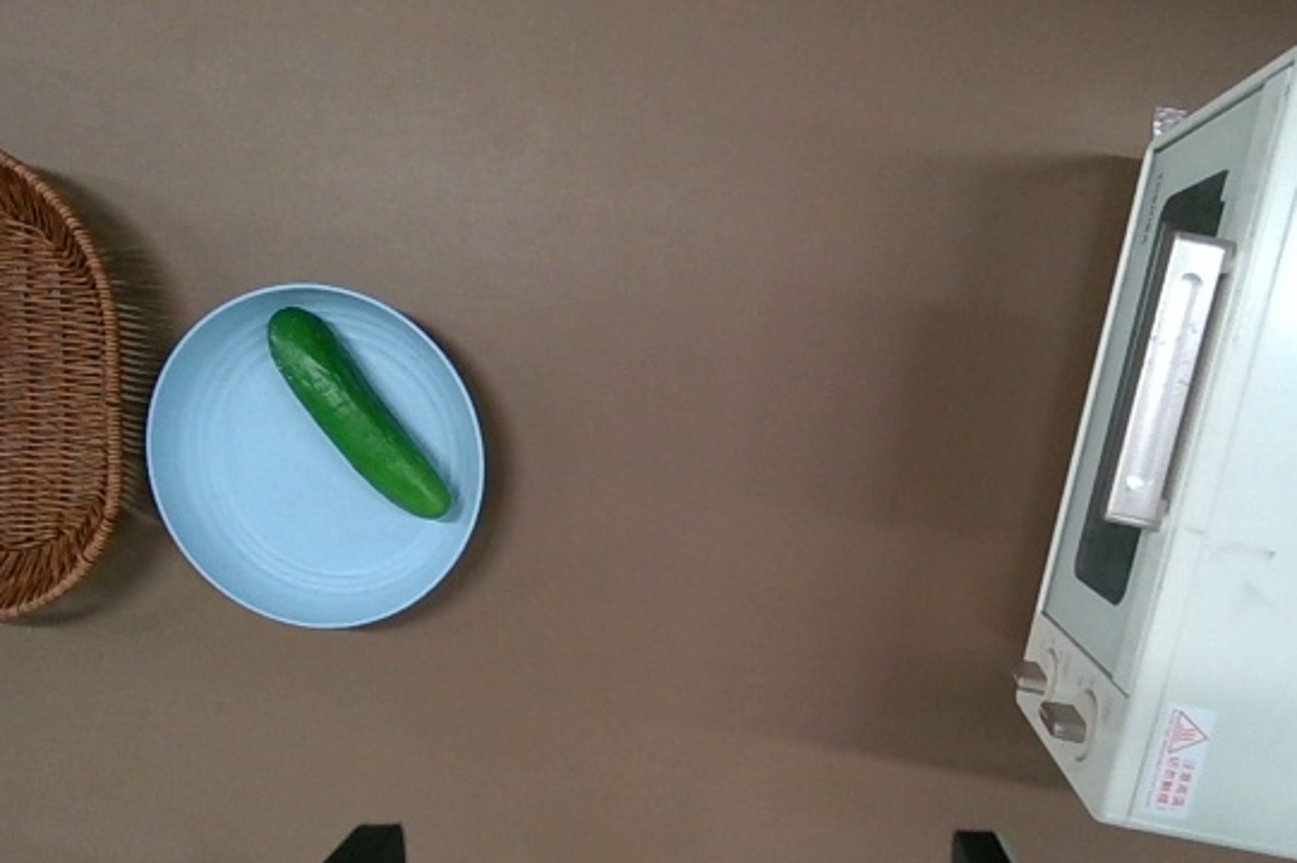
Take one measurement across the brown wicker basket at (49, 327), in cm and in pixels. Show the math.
Actual span ≈ 26.8 cm
Opposite edges: (49, 188), (49, 600)
Span in pixels = 600 - 188 = 412 px
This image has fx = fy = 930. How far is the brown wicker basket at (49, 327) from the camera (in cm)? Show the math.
Distance from the camera = focal length × actual span / span in pixels = 930 × 26.8 / 412 = 60.5 cm
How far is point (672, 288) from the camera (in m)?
0.607
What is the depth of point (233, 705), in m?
0.662
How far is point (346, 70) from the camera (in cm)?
59.1
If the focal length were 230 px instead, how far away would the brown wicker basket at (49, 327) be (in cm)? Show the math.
Distance from the camera = focal length × actual span / span in pixels = 230 × 26.8 / 412 = 15.0 cm
